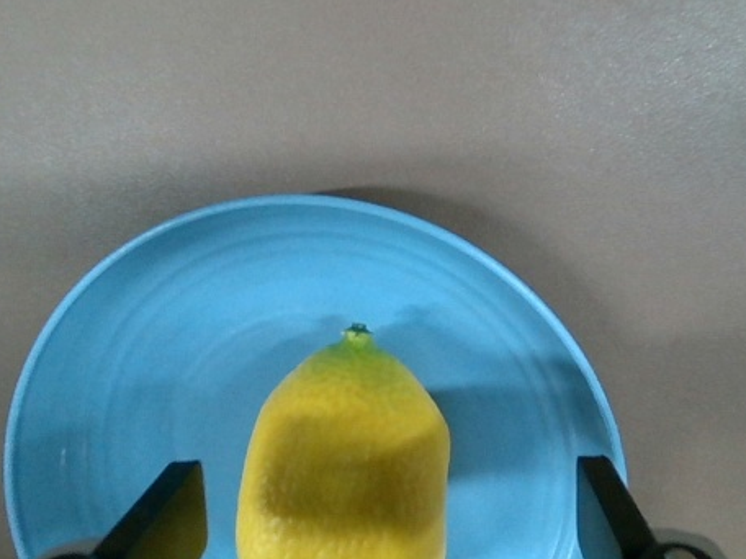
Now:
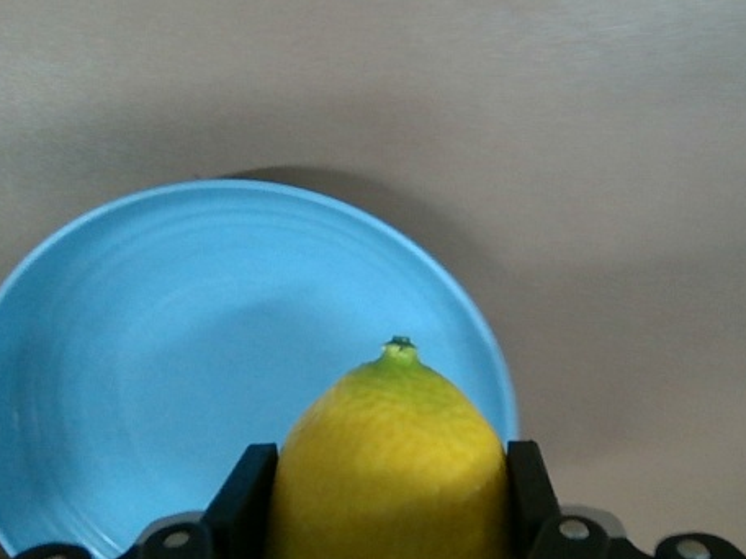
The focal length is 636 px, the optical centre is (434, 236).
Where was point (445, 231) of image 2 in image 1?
[545, 263]
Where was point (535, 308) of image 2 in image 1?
[650, 357]
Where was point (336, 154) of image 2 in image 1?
[423, 172]
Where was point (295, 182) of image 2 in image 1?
[376, 203]
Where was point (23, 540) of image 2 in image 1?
out of view
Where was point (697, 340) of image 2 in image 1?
out of view
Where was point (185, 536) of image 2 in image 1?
on the gripper
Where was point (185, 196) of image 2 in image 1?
[256, 213]
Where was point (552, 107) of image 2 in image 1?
[673, 121]
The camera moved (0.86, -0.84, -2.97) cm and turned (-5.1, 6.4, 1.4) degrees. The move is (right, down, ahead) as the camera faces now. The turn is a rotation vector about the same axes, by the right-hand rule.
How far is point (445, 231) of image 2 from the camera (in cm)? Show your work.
In image 1: (545, 263)
Lens distortion: small
Without the rotation = (545, 263) rotated by (5.1, -6.4, -1.4) degrees = (473, 204)
Parallax in x = 473 - 445 = 28 px
Pixels from centre = 473 - 434 = 39 px
Depth = (focal length × move right - pixels from centre × move ahead) / parallax = (636 × 0.86 - 39 × (-2.97)) / 28 = (546.96 - (-115.83)) / 28 = 662.79 / 28 = 23.7 cm
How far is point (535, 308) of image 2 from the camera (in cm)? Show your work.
In image 1: (650, 357)
Lens distortion: small
Without the rotation = (650, 357) rotated by (5.1, -6.4, -1.4) degrees = (573, 292)
Parallax in x = 573 - 535 = 38 px
Pixels from centre = 573 - 434 = 139 px
Depth = (focal length × move right - pixels from centre × move ahead) / parallax = (636 × 0.86 - 139 × (-2.97)) / 38 = (546.96 - (-412.83)) / 38 = 959.79 / 38 = 25.3 cm
